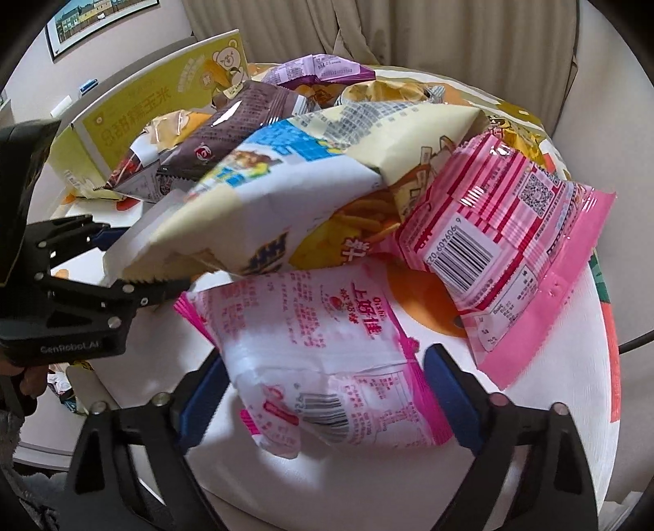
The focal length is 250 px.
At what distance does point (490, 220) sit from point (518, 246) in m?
0.02

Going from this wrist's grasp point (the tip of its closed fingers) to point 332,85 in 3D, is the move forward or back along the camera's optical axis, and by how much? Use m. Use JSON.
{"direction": "forward", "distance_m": 0.059}

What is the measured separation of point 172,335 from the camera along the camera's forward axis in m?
0.14

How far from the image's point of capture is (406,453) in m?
0.09

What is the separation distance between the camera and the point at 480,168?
0.09 metres

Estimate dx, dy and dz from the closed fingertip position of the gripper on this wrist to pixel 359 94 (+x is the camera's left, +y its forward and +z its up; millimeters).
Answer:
(-24, 25, 179)

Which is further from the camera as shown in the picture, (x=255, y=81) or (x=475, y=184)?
(x=255, y=81)

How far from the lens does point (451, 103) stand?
0.67m

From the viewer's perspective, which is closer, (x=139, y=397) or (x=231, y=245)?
(x=231, y=245)

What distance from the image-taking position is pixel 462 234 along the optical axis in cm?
9.3

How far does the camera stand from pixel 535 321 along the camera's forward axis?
0.09 m

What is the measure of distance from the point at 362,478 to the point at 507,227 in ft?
0.43

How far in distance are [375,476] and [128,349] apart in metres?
0.18

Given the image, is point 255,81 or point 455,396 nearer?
point 455,396

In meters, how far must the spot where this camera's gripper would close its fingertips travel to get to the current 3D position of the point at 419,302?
0.06

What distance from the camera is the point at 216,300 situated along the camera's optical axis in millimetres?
81

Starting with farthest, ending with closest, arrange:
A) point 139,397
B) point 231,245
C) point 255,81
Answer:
point 255,81
point 139,397
point 231,245

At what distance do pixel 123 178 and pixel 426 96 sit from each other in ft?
0.78

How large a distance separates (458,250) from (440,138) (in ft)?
0.15

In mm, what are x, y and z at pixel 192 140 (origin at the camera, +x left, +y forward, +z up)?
(86, 125, 88)

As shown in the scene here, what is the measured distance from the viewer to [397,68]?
0.84 m

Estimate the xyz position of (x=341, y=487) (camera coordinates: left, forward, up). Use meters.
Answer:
(-0.007, 0.088, -0.100)

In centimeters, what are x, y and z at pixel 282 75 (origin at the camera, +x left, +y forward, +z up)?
(4.5, 18.9, 20.5)

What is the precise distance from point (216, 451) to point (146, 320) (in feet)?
0.34

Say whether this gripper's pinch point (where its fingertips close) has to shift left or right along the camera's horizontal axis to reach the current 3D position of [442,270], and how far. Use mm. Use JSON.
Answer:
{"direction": "right", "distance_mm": 49}

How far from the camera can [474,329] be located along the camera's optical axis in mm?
107

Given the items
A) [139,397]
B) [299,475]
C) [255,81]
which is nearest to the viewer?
[299,475]
